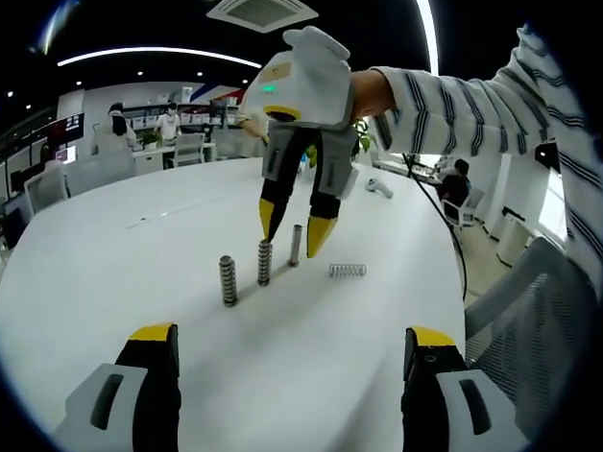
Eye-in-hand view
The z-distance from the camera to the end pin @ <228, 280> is 18.2 centimeters.
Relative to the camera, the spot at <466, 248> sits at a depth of 229.4 centimeters.
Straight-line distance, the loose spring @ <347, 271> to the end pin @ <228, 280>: 16.4 centimeters.
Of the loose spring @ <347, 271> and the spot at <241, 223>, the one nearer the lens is the loose spring @ <347, 271>.
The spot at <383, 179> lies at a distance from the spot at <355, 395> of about 121.7 centimeters.
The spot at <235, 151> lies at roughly 265.8 centimeters from the camera.
